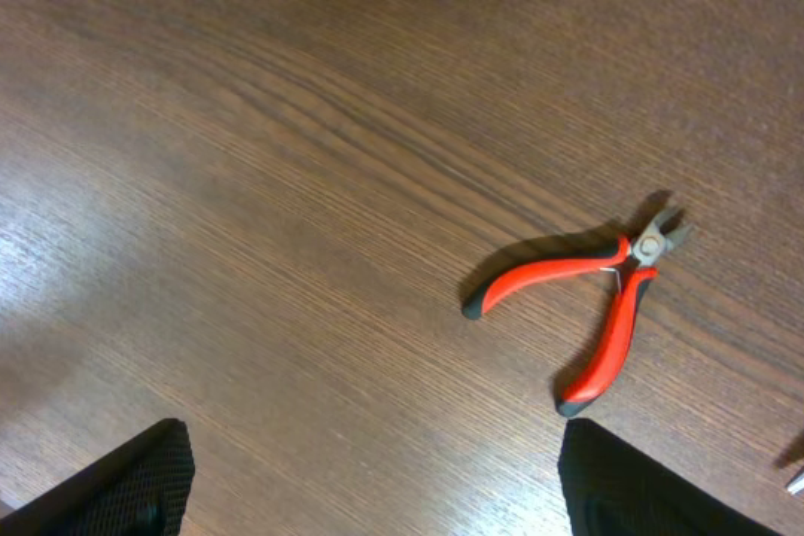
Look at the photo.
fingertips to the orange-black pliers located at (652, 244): 189 mm
